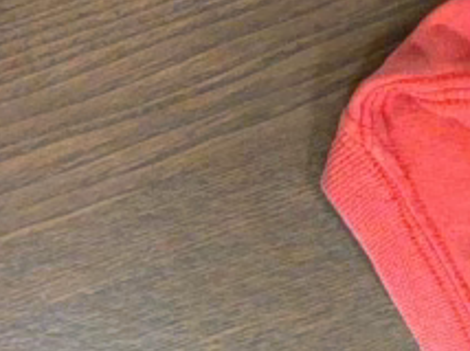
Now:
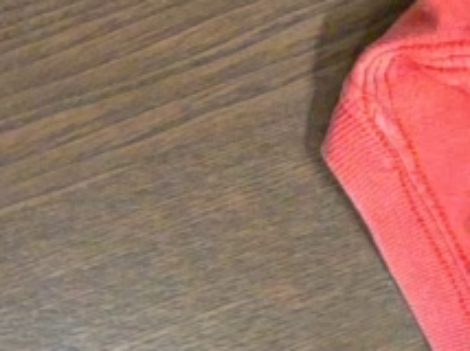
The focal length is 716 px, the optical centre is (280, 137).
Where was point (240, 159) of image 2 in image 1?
[244, 184]
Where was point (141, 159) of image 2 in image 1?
[146, 184]
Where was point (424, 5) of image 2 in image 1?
[418, 39]
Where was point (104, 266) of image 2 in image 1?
[109, 290]
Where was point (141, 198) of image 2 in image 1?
[146, 223]
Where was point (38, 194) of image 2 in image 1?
[44, 218]
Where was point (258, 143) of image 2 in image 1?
[261, 169]
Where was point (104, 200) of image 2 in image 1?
[109, 225]
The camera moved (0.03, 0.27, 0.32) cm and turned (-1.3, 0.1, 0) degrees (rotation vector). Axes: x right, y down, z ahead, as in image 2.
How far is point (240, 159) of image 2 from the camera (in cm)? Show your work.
In image 1: (244, 184)
Lens distortion: small
Corrected for the turn = (244, 184) rotated by (1.3, -0.1, 0) degrees = (243, 168)
Parallax in y = 168 − 159 = 9 px, too small to triangulate
Estimated depth ≈ 21.2 cm
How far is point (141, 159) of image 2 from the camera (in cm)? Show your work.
In image 1: (146, 184)
Lens distortion: small
Corrected for the turn = (146, 184) rotated by (1.3, -0.1, 0) degrees = (145, 168)
Parallax in y = 168 − 159 = 9 px, too small to triangulate
Estimated depth ≈ 21.2 cm
